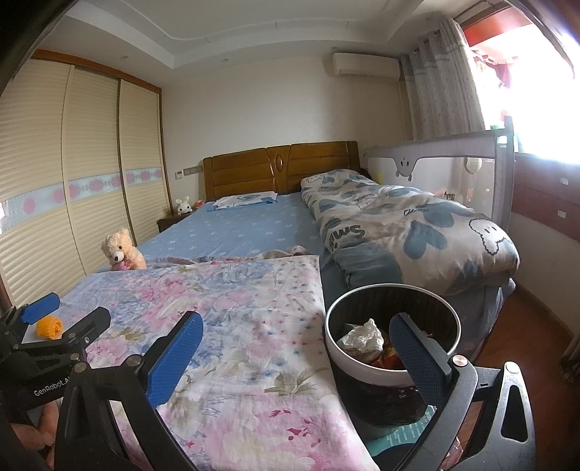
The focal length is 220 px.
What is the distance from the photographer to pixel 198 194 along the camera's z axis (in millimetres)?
2489

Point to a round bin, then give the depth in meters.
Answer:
(363, 365), 0.211 meters

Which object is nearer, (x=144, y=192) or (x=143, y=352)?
(x=143, y=352)

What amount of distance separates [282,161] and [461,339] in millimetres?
2288

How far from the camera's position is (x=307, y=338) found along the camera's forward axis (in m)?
0.296

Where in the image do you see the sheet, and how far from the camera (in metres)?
[235, 326], 0.335 metres

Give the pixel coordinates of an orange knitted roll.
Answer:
(49, 327)

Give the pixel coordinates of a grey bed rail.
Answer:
[452,159]

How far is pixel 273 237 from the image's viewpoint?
3.450 feet

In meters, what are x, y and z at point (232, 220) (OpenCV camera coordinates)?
(-0.434, -0.191, 1.501)

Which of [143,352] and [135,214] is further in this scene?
[135,214]

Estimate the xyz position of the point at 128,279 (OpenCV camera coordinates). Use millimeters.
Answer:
(-513, 95, 546)

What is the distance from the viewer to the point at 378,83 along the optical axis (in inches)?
78.48

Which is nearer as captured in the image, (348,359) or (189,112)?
(348,359)

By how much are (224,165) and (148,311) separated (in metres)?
2.282

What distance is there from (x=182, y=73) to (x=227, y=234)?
238.9cm

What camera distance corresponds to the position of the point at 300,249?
706mm

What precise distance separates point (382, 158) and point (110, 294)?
2037 millimetres

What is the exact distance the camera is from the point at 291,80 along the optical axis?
6.709ft

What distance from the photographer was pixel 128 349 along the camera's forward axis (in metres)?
0.268

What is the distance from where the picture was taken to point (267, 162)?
7.625 ft
